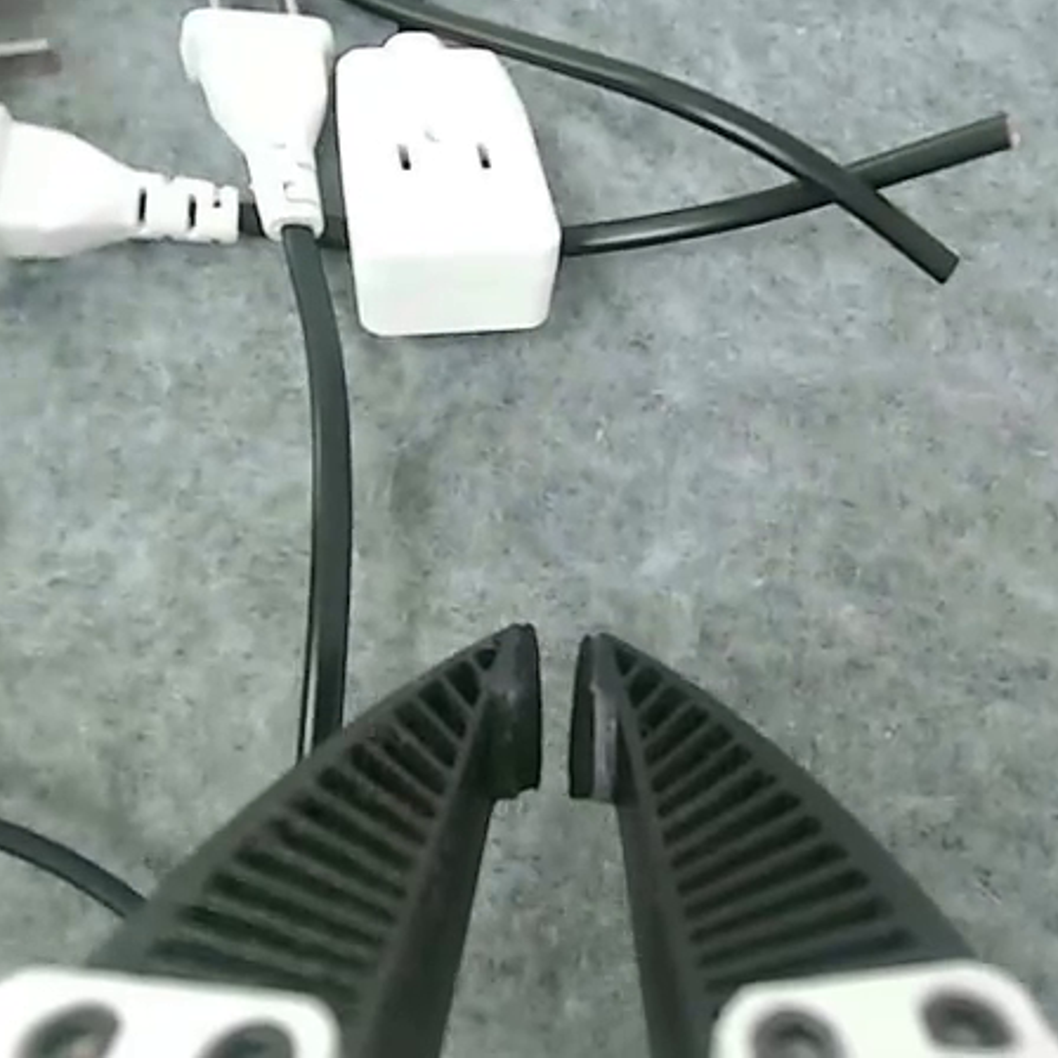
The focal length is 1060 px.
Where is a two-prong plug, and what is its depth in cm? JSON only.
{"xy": [41, 194], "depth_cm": 15.9}
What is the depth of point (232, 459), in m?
0.164
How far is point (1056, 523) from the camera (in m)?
0.190
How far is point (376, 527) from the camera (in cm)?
16.5
